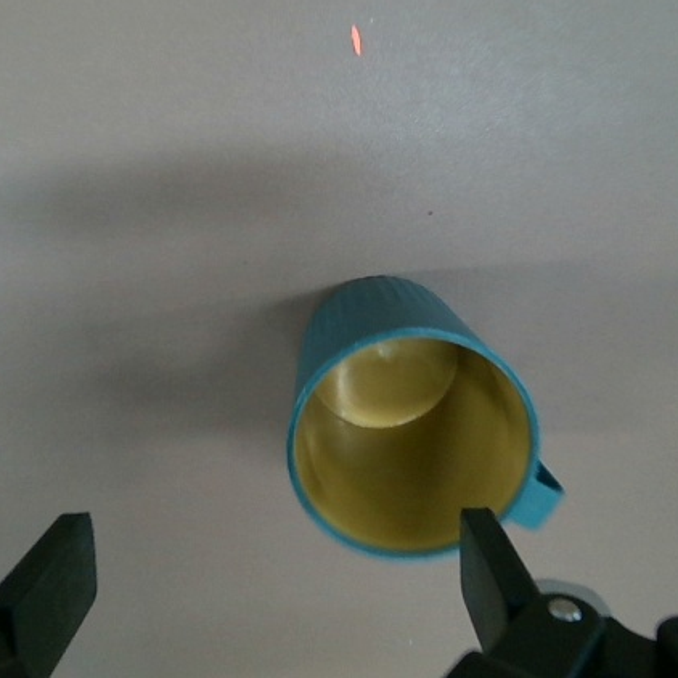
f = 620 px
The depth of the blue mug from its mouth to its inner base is 94 millimeters.
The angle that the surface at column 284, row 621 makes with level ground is 0 deg.
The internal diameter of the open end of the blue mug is 80 millimeters.
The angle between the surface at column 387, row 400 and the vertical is 90 deg.
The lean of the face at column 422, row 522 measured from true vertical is 0 deg.
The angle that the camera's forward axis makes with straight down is 17 deg.
